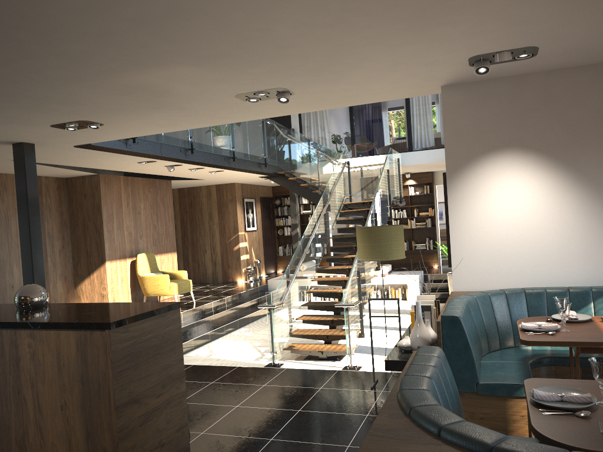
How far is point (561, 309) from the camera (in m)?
3.762
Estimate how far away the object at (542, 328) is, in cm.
366.2
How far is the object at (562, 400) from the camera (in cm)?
228.3
